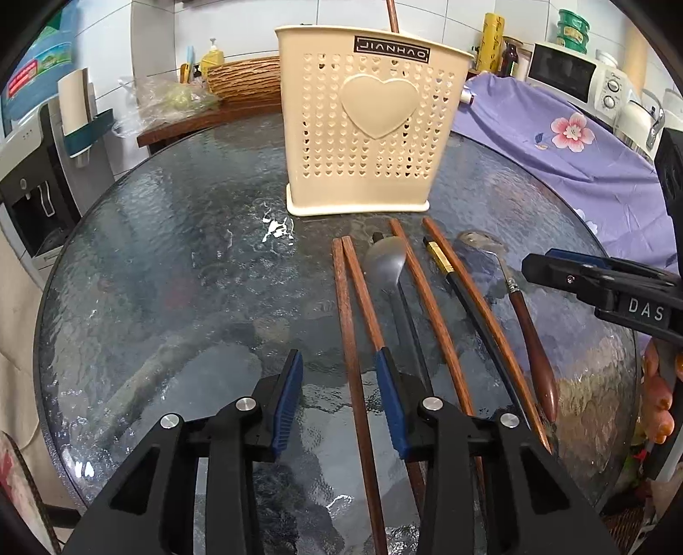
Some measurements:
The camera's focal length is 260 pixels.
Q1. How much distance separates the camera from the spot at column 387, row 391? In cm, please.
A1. 9.1

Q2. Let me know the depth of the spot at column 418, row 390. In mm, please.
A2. 86

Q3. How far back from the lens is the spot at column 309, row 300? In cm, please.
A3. 16.3

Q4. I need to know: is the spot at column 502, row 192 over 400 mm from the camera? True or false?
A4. False.

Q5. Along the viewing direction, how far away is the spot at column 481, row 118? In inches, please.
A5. 23.5

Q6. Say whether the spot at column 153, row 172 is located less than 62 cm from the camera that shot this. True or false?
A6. True.

